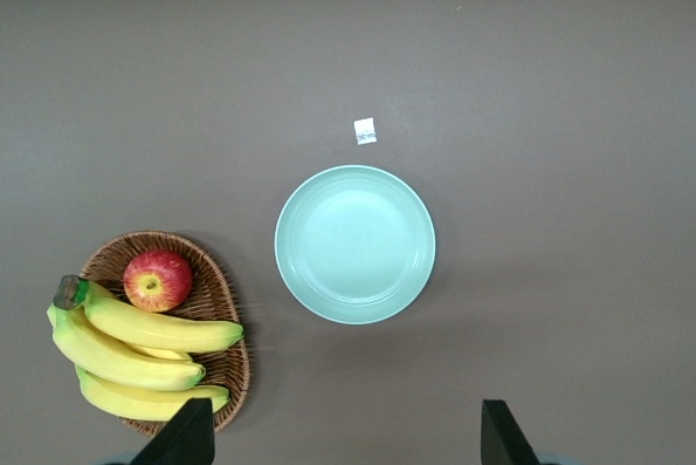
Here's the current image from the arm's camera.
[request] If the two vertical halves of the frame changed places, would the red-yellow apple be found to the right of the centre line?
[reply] yes
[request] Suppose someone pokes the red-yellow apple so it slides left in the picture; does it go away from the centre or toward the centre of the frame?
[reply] away from the centre
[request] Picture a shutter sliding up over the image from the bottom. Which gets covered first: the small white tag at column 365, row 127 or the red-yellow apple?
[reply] the red-yellow apple
